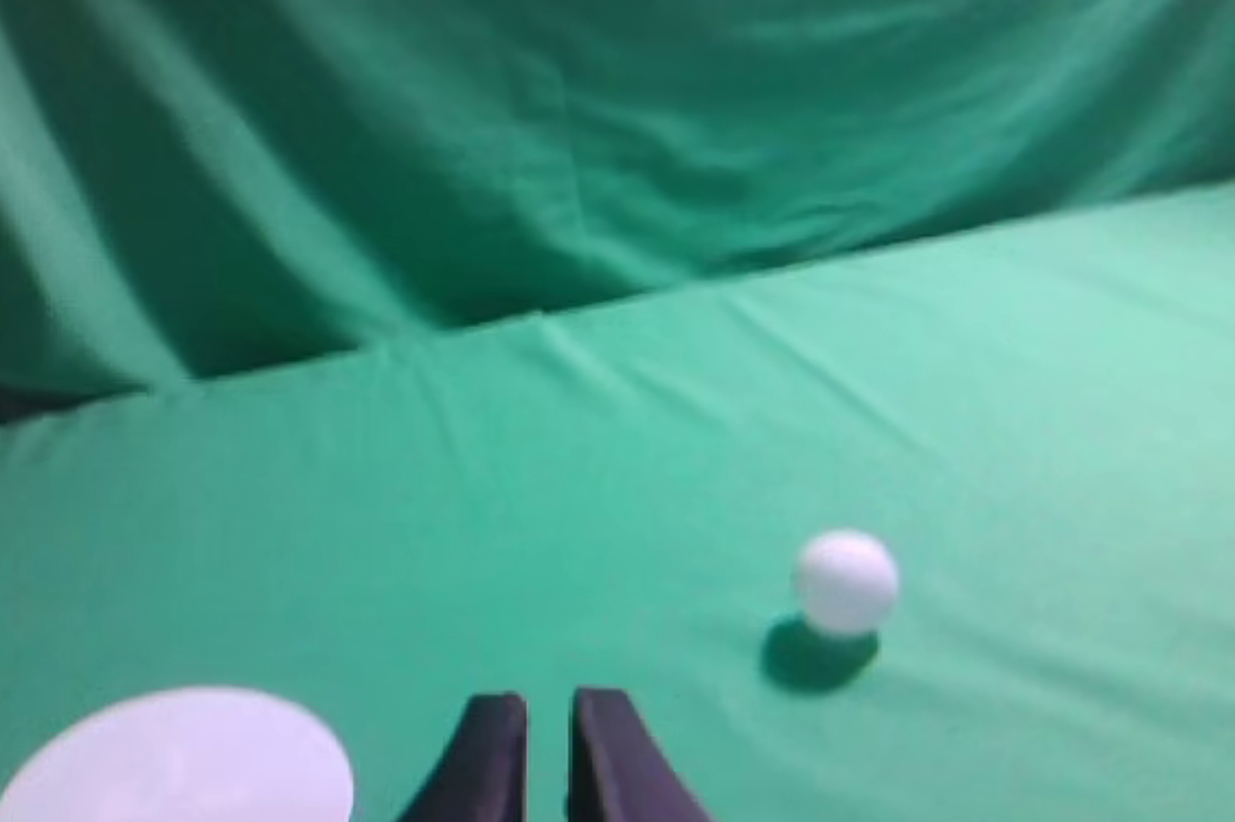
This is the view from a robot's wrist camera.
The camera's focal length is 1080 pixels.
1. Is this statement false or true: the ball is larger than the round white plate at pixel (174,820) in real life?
false
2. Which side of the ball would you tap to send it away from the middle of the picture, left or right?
left
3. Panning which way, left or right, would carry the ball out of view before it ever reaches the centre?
left
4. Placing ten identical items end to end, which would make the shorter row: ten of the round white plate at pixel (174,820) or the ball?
the ball
